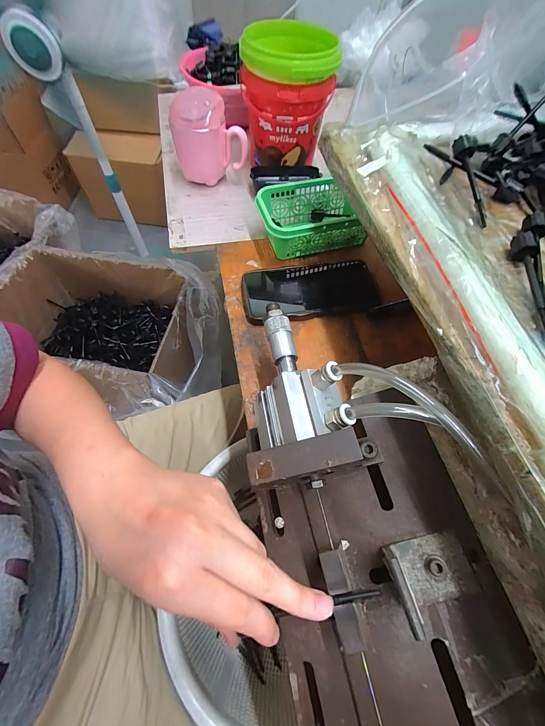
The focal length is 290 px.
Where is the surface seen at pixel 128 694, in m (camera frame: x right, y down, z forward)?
(-0.148, 0.341, 0.295)

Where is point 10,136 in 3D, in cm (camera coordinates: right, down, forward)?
(-110.1, -95.0, 120.4)

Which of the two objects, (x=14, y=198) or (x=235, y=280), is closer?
(x=235, y=280)

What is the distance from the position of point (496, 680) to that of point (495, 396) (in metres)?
0.166

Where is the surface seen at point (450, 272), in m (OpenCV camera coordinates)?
(0.115, -0.058, 0.185)

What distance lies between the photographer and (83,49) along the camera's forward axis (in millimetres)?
1407

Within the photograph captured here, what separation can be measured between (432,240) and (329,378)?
0.120 m

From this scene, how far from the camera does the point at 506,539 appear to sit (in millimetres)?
200

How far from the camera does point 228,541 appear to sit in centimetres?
15.0

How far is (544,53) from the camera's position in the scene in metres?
0.229

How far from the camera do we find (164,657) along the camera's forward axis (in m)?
0.333

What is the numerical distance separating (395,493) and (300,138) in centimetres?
48.9

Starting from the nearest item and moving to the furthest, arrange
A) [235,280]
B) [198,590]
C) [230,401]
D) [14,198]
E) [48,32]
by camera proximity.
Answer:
[198,590], [235,280], [230,401], [48,32], [14,198]

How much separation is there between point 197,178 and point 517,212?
436 millimetres

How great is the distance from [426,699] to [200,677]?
303 millimetres

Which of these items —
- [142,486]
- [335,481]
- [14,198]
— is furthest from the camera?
[14,198]

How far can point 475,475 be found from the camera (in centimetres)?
21.9

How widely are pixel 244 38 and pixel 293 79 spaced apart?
0.250 ft

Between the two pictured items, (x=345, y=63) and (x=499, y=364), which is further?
(x=345, y=63)

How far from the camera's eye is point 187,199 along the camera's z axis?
0.455 m

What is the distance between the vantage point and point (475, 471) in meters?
0.220

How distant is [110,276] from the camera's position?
0.797 m
